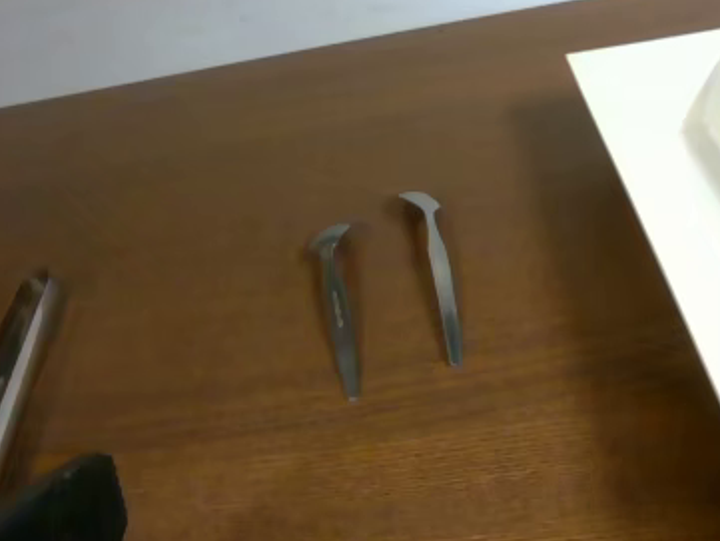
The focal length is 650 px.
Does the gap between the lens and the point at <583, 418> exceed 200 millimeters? Yes
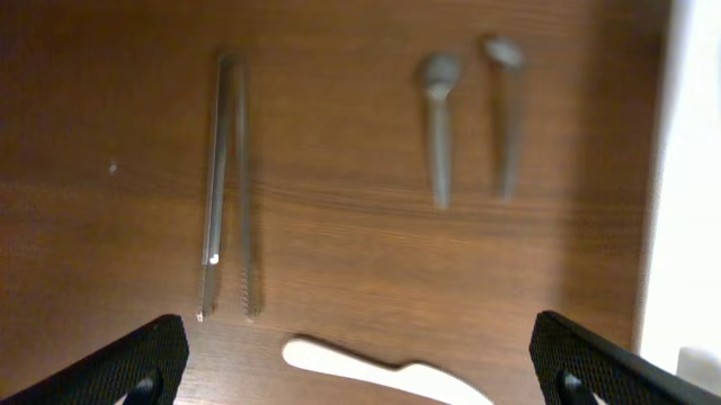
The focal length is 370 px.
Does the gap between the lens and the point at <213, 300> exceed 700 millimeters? No
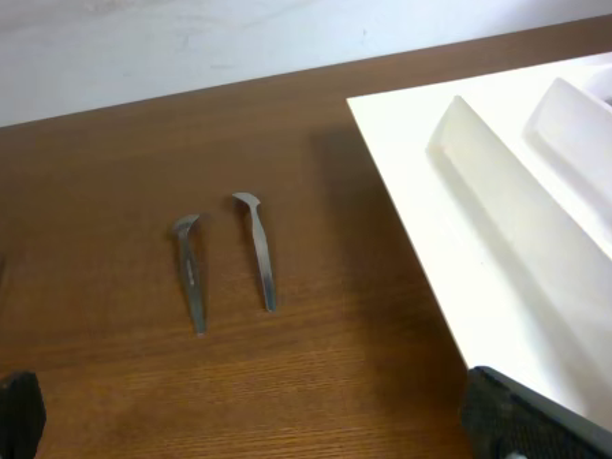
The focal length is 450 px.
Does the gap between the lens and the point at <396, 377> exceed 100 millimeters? Yes
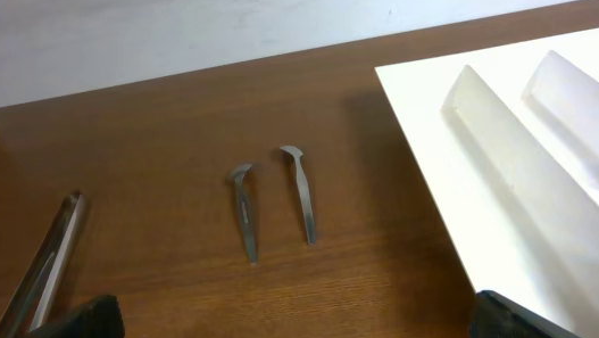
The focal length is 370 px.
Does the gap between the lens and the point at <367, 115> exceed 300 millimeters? Yes
